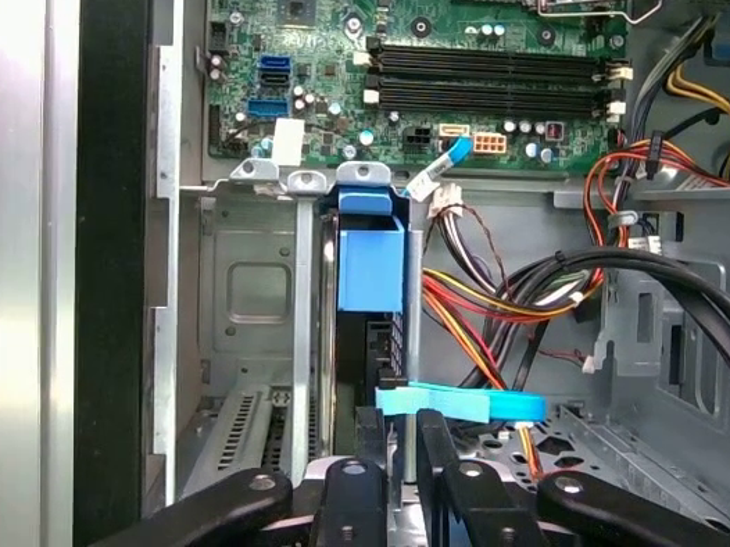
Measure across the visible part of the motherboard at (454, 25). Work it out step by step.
True size ≈ 24.2 cm
Edges: (210, 23), (626, 27)
Size in pixels = √((626 - 210)² + (27 - 23)²) = 416 px
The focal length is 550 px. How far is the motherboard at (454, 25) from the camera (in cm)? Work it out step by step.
Depth = focal length · true size / size in pixels = 550 · 24.2 / 416 = 32.0 cm
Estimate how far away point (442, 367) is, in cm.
33.4
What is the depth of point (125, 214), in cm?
15.4
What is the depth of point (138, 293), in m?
0.15
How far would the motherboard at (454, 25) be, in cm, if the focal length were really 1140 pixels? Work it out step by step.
Depth = focal length · true size / size in pixels = 1140 · 24.2 / 416 = 66.3 cm
